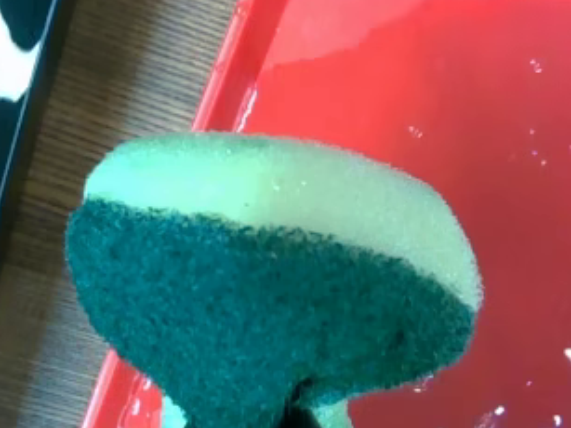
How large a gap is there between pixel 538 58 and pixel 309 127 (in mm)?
77

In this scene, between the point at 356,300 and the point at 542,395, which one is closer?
the point at 356,300

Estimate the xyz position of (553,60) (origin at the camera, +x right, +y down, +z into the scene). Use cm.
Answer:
(8.6, -5.0, 19.9)

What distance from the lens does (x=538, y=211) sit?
20.7 cm

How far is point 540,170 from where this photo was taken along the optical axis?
0.205 m

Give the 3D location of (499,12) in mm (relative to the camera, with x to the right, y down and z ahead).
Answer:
(68, -64, 195)

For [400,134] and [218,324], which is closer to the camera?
[218,324]

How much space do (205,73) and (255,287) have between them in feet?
0.444

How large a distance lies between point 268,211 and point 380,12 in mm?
142

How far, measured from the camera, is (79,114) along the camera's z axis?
19.0 cm

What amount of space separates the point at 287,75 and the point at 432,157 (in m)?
0.055

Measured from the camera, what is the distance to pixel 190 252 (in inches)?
2.70

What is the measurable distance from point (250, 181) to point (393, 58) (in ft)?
0.453

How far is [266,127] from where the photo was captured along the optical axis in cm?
19.5

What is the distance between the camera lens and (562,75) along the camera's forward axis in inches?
7.86

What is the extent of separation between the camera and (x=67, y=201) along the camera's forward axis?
19.4cm

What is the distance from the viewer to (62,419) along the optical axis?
20.7 centimetres

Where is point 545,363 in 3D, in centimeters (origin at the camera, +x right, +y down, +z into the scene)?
(9.2, 5.3, 21.7)

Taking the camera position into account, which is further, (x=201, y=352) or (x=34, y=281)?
(x=34, y=281)

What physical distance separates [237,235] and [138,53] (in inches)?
5.45

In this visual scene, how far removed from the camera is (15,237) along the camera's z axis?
19.5cm
